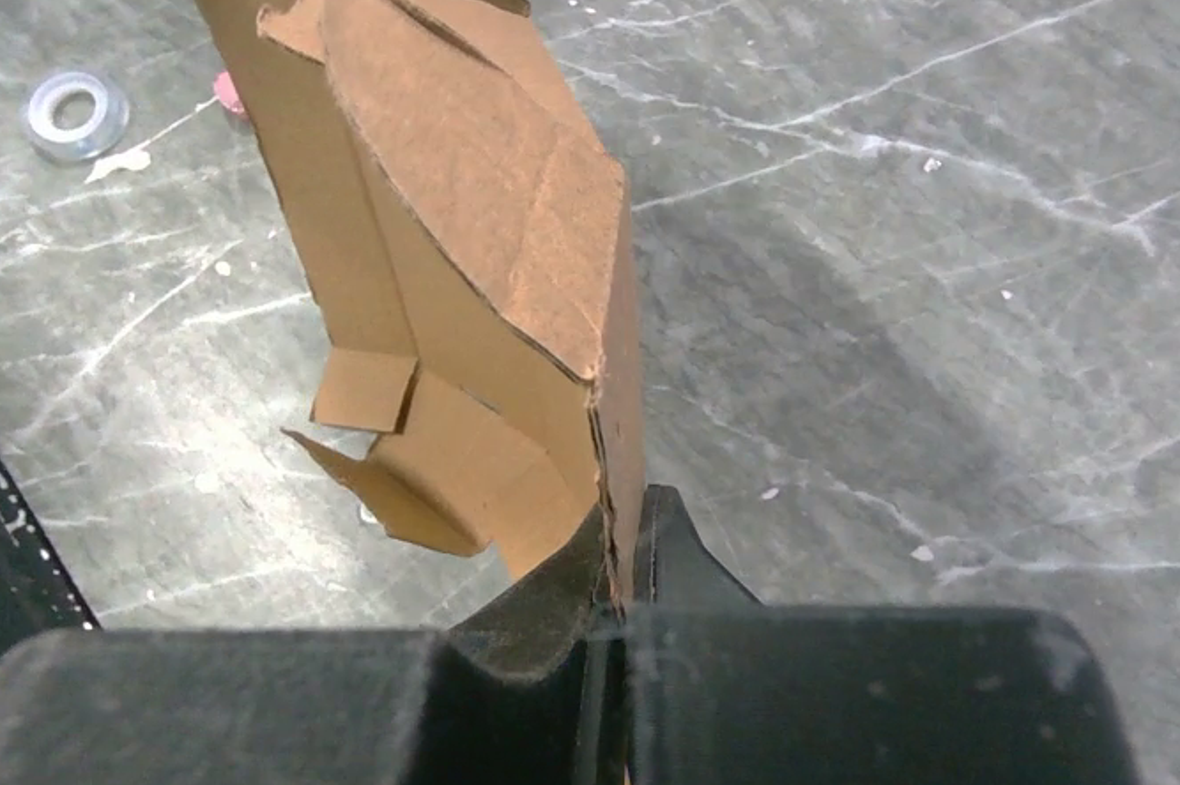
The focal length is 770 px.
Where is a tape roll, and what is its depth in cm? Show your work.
Pixel: (73, 145)
Endpoints: (36, 90), (115, 143)
Size in the image = sqrt((115 - 36)^2 + (143 - 90)^2) = 95 px
Actual size ≈ 4.9 cm
Distance = focal length * actual size / size in the image = 770 * 4.9 / 95 = 39.7 cm
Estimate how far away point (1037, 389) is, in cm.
36.7
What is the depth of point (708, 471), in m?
0.359
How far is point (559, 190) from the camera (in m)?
0.128
